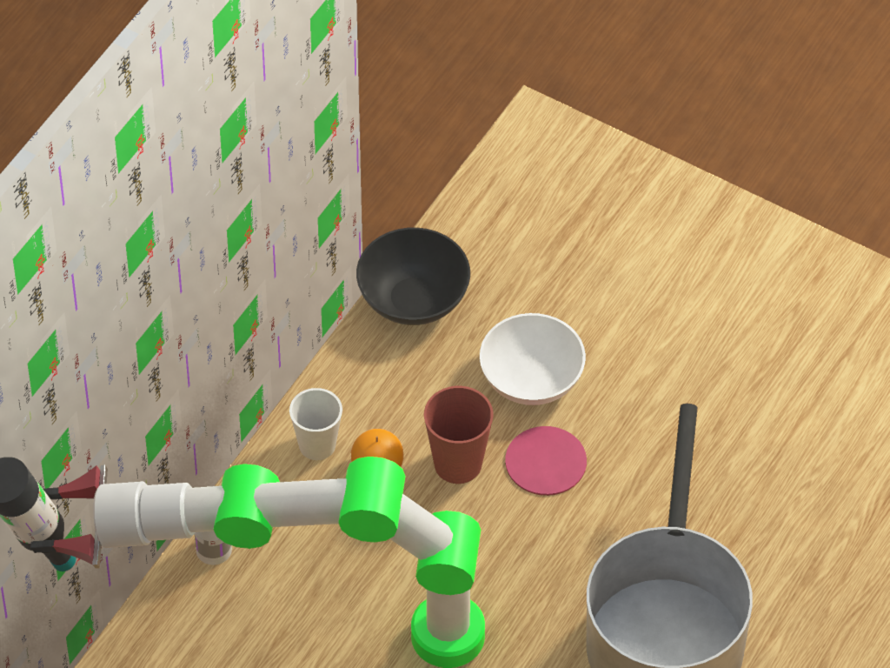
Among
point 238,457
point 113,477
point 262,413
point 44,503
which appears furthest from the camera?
point 262,413

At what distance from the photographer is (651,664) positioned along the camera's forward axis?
191.39 inches

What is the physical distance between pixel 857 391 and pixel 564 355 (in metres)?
0.378

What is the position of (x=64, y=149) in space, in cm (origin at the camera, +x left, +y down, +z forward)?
(46.3, -22.5, 497.7)

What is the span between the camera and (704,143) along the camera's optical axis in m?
6.410

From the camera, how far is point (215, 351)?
572.9 cm

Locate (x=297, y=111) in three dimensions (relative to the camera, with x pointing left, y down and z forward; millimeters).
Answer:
(202, -305, 5604)

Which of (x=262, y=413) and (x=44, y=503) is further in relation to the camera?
(x=262, y=413)

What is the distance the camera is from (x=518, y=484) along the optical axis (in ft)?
16.875

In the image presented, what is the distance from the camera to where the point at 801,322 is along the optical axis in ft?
17.370

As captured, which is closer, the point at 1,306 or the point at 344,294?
the point at 1,306

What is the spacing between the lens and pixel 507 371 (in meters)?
5.242

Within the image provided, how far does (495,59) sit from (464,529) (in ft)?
5.891

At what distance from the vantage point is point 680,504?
498.7 centimetres

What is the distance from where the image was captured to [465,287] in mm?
5258

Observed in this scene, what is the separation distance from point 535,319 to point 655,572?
397 millimetres

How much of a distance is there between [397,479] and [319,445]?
0.371 m
